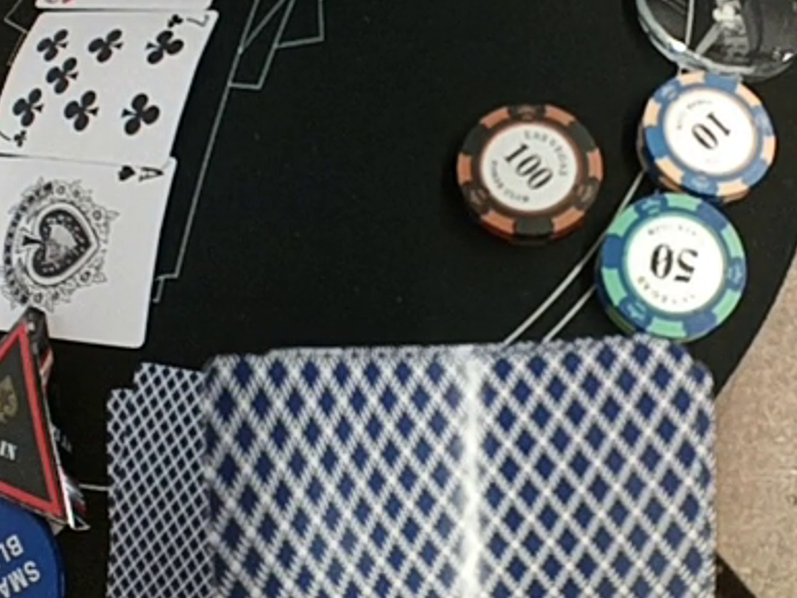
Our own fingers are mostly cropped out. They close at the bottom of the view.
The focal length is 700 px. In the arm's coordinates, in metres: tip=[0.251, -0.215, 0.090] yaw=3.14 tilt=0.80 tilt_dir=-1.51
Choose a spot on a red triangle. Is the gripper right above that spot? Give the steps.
Red triangle: pixel (15, 359)
Spot straight below the gripper: (492, 574)
Error right in the image ≈ -0.148 m
Error up in the image ≈ 0.038 m
Image right, in the arm's axes = (cos(yaw), sin(yaw)) = (cos(3.14), sin(3.14)) = (-1.000, 0.002)
Image up, in the arm's axes = (-sin(yaw), cos(yaw)) = (-0.002, -1.000)
Move = error right * image right + error up * image up = -0.148 * (-1.000, 0.002) + 0.038 * (-0.002, -1.000) = (0.148, -0.038) m
New position = tip + move = (0.251, -0.215) + (0.148, -0.038) = (0.399, -0.253) m
Length of the move = sqrt(0.148^2 + (-0.038)^2) = 0.153 m
Lined up (within 0.02 m)? 0.153 >= 0.02, so no
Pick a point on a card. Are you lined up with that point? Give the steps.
Card: pixel (60, 236)
Spot straight below the gripper: (492, 574)
Error right in the image ≈ -0.145 m
Error up in the image ≈ 0.081 m
Image right, in the arm's axes = (cos(yaw), sin(yaw)) = (cos(3.14), sin(3.14)) = (-1.000, 0.002)
Image up, in the arm's axes = (-sin(yaw), cos(yaw)) = (-0.002, -1.000)
Move = error right * image right + error up * image up = -0.145 * (-1.000, 0.002) + 0.081 * (-0.002, -1.000) = (0.145, -0.081) m
New position = tip + move = (0.251, -0.215) + (0.145, -0.081) = (0.396, -0.296) m
Length of the move = sqrt(0.145^2 + (-0.081)^2) = 0.166 m
Lined up (within 0.02 m)? 0.166 >= 0.02, so no
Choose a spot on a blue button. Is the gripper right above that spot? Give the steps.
Blue button: pixel (5, 563)
Spot straight below the gripper: (492, 574)
Error right in the image ≈ -0.153 m
Error up in the image ≈ -0.026 m
Image right, in the arm's axes = (cos(yaw), sin(yaw)) = (cos(3.14), sin(3.14)) = (-1.000, 0.002)
Image up, in the arm's axes = (-sin(yaw), cos(yaw)) = (-0.002, -1.000)
Move = error right * image right + error up * image up = -0.153 * (-1.000, 0.002) + (-0.026) * (-0.002, -1.000) = (0.153, 0.026) m
New position = tip + move = (0.251, -0.215) + (0.153, 0.026) = (0.404, -0.189) m
Length of the move = sqrt(0.153^2 + 0.026^2) = 0.155 m
Lined up (within 0.02 m)? 0.155 >= 0.02, so no
